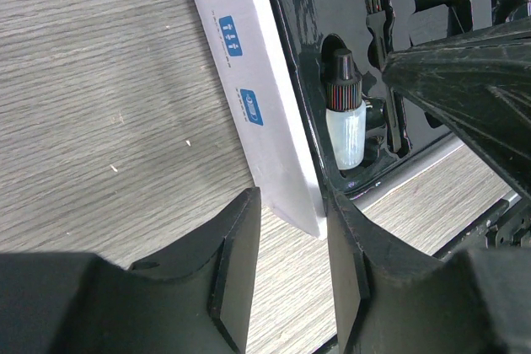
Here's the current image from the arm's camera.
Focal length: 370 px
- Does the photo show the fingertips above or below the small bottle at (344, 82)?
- Below
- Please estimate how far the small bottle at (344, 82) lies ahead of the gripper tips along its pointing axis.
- Roughly 3.3cm
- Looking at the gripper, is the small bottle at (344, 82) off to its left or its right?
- Right
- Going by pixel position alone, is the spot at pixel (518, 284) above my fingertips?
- No
